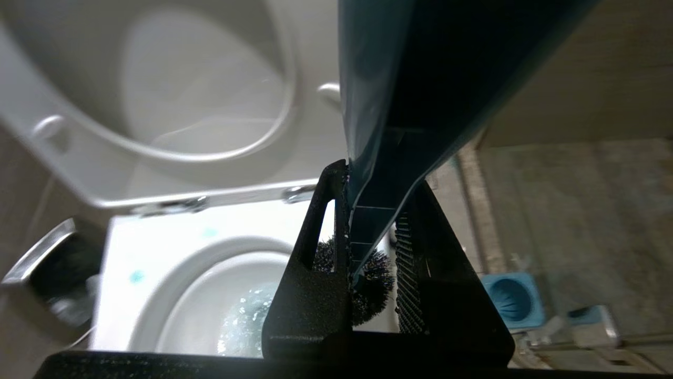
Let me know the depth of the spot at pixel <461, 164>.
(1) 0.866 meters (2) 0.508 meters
(1) 0.866 meters
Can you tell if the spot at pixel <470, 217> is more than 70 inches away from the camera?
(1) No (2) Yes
(1) No
